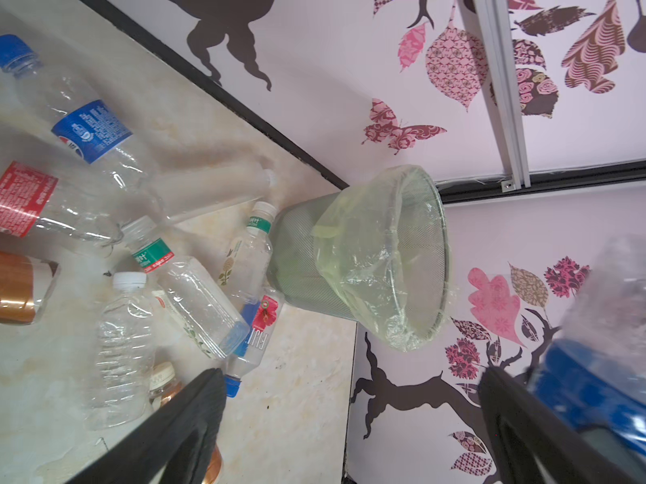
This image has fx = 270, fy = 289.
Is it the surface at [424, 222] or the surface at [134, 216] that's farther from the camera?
The surface at [424, 222]
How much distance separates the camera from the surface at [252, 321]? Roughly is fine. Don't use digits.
Eighteen inches
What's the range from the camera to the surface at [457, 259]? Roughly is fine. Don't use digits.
Twenty-seven inches
